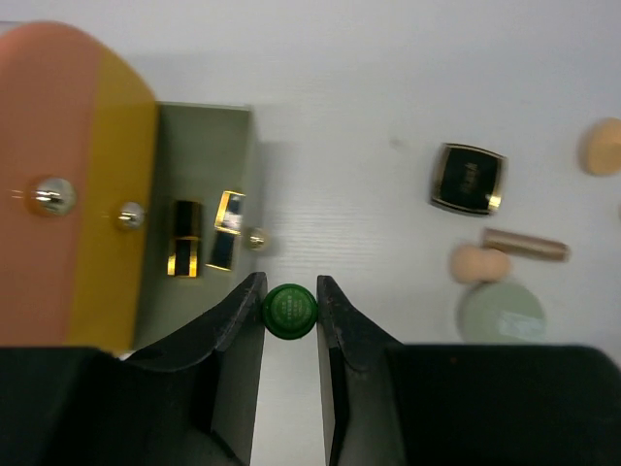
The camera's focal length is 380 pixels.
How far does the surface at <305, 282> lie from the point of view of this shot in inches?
~15.6 inches
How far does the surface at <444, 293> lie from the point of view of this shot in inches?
~15.2 inches
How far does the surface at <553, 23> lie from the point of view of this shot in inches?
~15.9 inches
